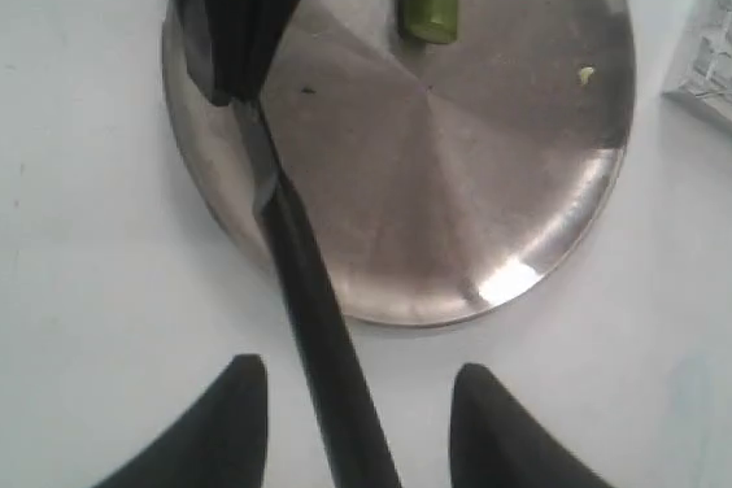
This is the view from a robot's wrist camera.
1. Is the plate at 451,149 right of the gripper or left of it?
right
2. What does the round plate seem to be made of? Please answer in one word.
Metal
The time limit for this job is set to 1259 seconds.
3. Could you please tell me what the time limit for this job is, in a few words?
1259 seconds
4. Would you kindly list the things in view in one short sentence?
In view are a round metal plate, a green cylindrical piece, a long black-handled tool, black gripper fingers, a pale surface and part of a clear object at the right edge.
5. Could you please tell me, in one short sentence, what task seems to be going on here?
A robot seems to be using a black-handled tool over a round plate, perhaps to handle or cut food.
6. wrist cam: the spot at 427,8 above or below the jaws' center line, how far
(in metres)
0.079 up
